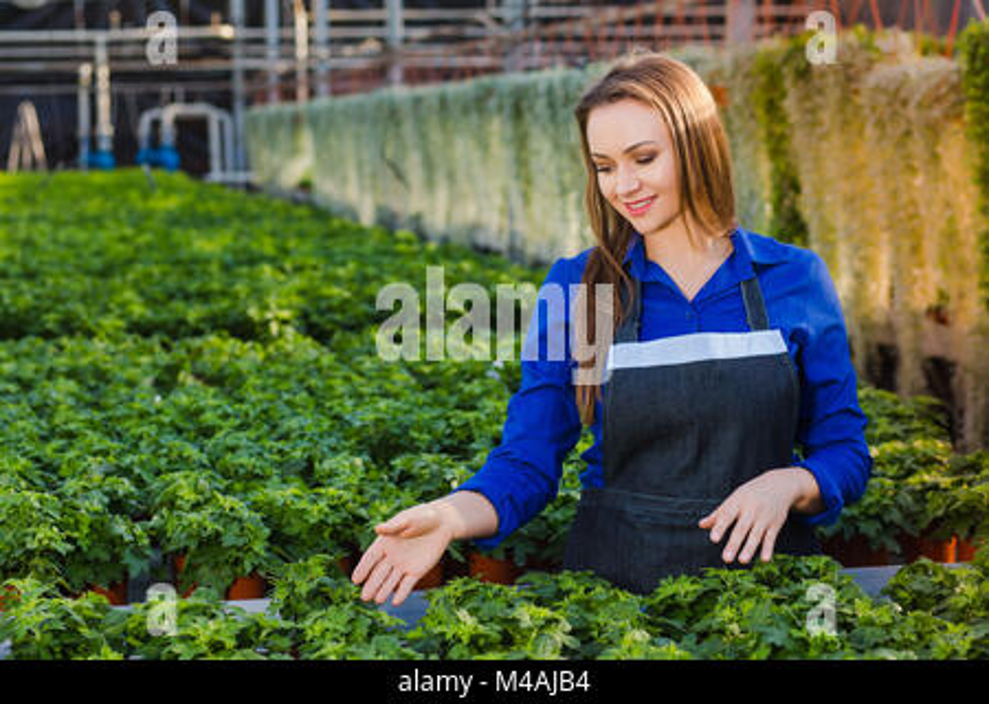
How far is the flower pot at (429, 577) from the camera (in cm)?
277.0
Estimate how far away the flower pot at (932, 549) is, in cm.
291.0
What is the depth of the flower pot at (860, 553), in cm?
289.8
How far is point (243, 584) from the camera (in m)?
2.65
